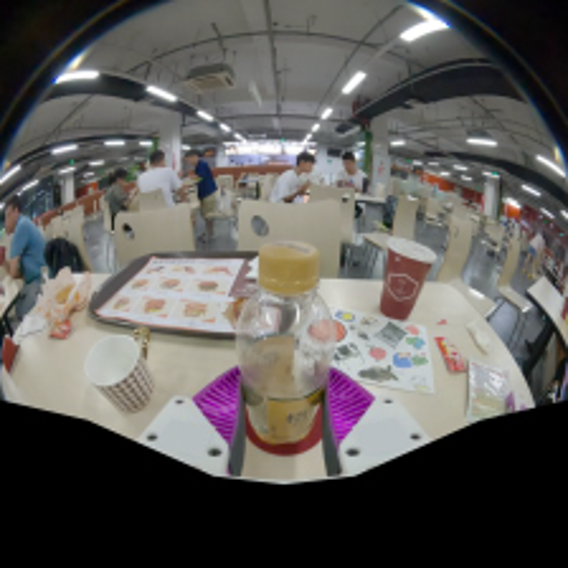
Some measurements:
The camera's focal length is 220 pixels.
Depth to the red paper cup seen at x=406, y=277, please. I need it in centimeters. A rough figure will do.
Maybe 31 centimeters.
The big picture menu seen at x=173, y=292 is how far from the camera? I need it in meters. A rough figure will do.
0.39 meters or so.
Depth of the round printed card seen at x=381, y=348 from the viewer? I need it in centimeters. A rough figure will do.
That's 29 centimeters.
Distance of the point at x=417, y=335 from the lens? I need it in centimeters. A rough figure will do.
31 centimeters or so.
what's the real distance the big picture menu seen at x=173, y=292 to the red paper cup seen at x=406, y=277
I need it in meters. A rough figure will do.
I get 0.41 meters.
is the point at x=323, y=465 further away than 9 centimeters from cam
yes
